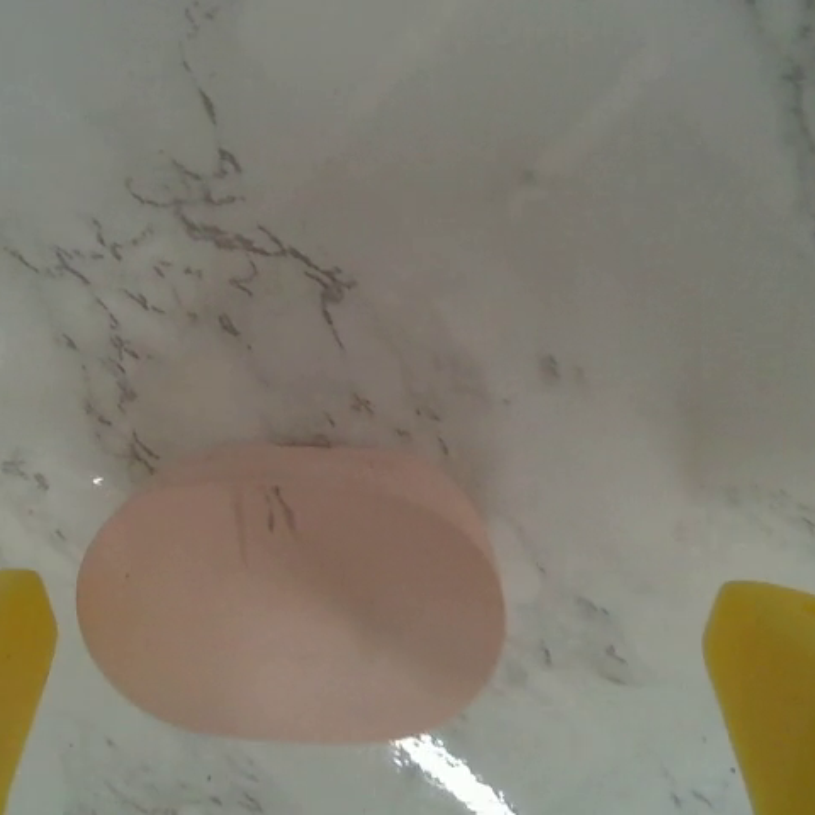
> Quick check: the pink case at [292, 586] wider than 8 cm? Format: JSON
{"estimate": false}
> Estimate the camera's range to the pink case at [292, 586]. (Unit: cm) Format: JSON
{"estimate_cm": 9.1}
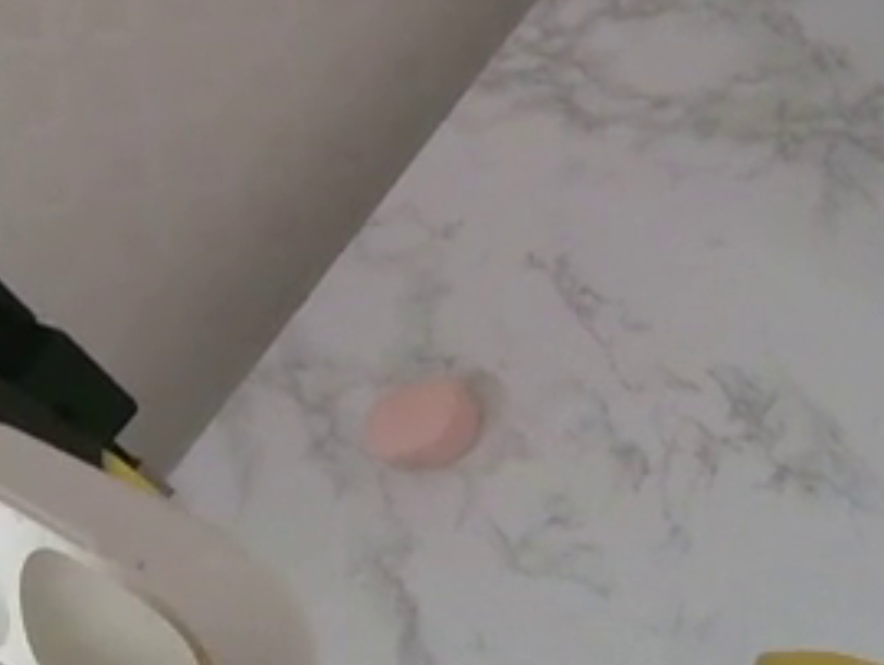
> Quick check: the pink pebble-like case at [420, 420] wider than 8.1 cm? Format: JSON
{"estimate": false}
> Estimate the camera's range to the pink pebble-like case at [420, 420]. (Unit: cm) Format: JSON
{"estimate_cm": 62.3}
